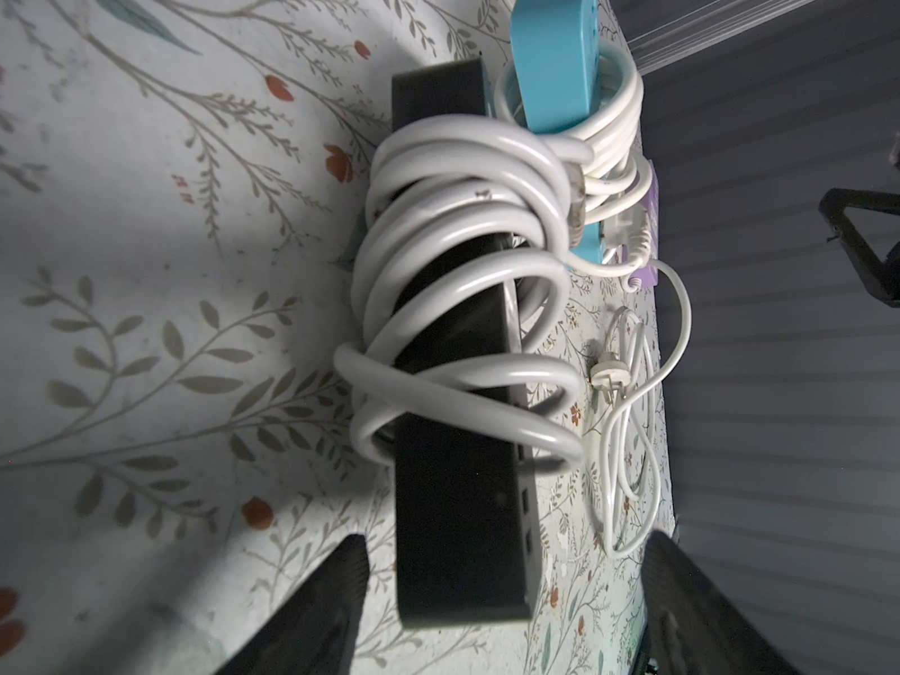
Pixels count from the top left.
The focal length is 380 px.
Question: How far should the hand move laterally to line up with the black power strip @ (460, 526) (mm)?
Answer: 10 mm left

